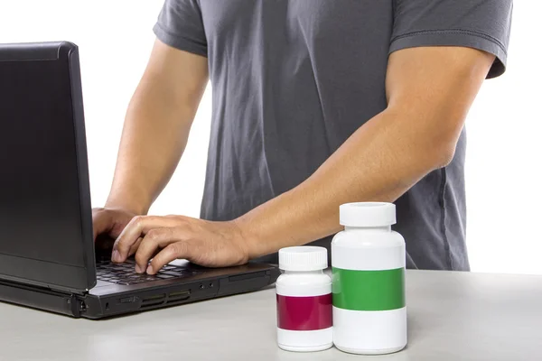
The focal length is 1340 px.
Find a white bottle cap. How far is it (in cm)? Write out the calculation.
Pixel: (368, 214)
Opposite edges: (340, 215), (395, 214)
Span in the image = sqrt((395 - 340)^2 + (215 - 214)^2) = 55 px
Physical span ≈ 4.8 cm
Distance from the camera = focal length * physical span / span in the image = 1340 * 4.8 / 55 = 116.9 cm
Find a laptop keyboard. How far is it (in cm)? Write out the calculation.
Pixel: (135, 278)
Opposite edges: (97, 273), (198, 273)
Span in the image = 198 - 97 = 101 px
Physical span ≈ 10.9 cm
Distance from the camera = focal length * physical span / span in the image = 1340 * 10.9 / 101 = 144.6 cm
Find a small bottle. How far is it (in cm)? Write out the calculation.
Pixel: (368, 282)
Opposite edges: (366, 204), (371, 354)
Span in the image = sqrt((371 - 366)^2 + (354 - 204)^2) = 150 px
Physical span ≈ 13.2 cm
Distance from the camera = focal length * physical span / span in the image = 1340 * 13.2 / 150 = 117.9 cm
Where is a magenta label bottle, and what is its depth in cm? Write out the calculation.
Pixel: (303, 300)
Opposite edges: (303, 246), (306, 351)
Span in the image = sqrt((306 - 303)^2 + (351 - 246)^2) = 105 px
Physical span ≈ 9.4 cm
Distance from the camera = focal length * physical span / span in the image = 1340 * 9.4 / 105 = 120.0 cm
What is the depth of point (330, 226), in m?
1.524
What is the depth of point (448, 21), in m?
1.543
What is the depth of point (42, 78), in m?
1.255
